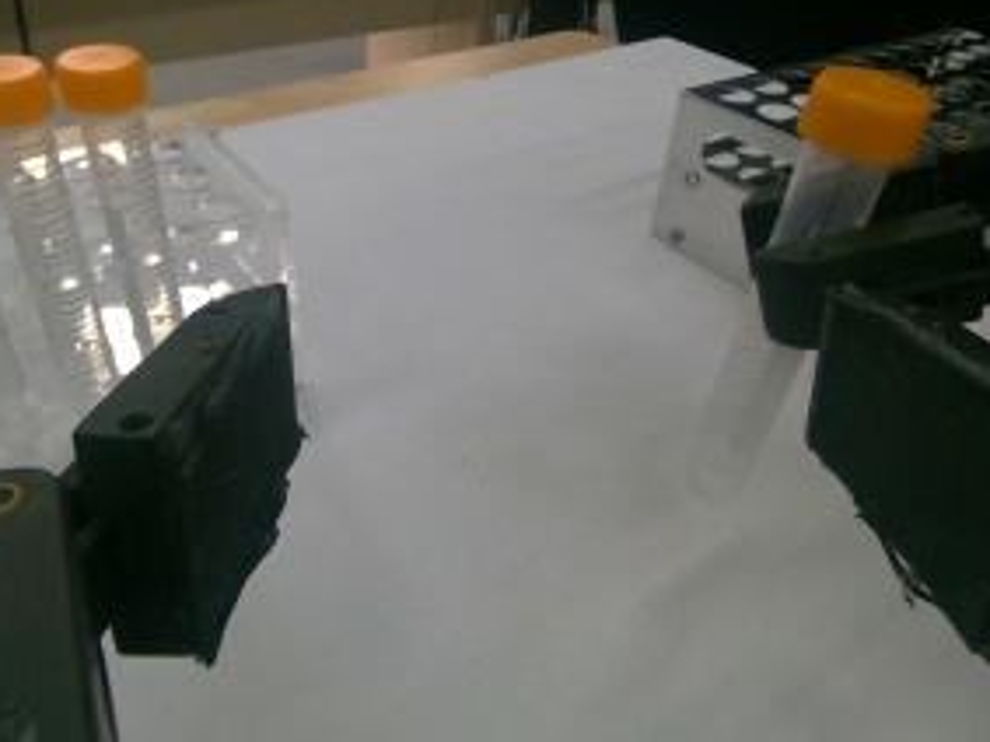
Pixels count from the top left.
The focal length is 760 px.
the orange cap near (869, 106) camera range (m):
0.133
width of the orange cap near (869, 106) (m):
0.020
